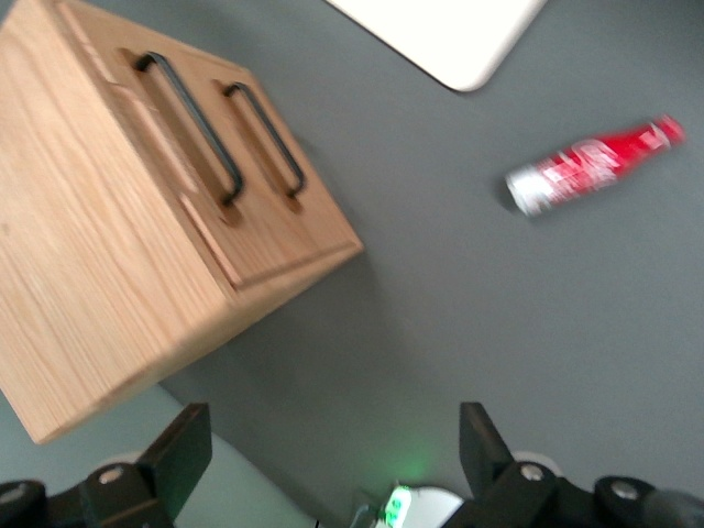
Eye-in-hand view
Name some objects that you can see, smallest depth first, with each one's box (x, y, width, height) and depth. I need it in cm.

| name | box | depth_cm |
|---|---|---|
| wooden cabinet | [0, 0, 362, 442] | 35.8 |
| red bottle | [506, 116, 179, 100] | 51.2 |
| white board | [327, 0, 219, 91] | 55.9 |

